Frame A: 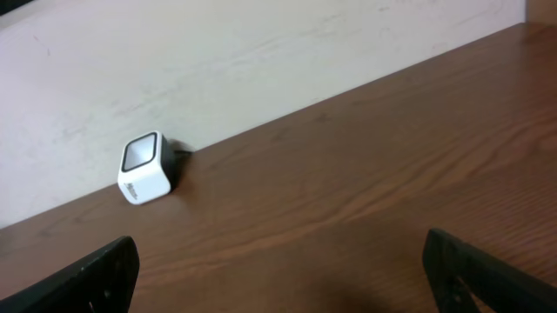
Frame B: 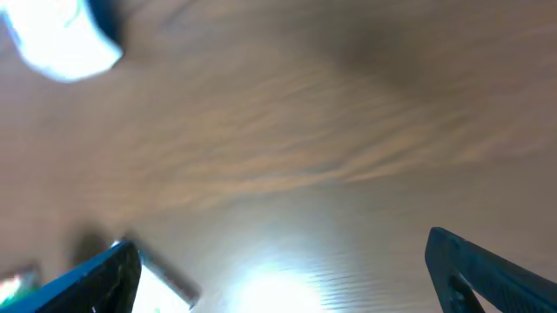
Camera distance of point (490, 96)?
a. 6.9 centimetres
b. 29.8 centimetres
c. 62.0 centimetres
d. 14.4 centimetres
b. 29.8 centimetres
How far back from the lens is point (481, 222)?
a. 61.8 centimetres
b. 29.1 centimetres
b. 29.1 centimetres
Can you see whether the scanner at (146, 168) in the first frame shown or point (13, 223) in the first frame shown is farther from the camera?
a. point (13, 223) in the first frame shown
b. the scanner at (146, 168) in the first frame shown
a. point (13, 223) in the first frame shown
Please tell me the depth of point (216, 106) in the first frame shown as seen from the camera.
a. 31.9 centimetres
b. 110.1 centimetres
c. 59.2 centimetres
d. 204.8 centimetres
c. 59.2 centimetres
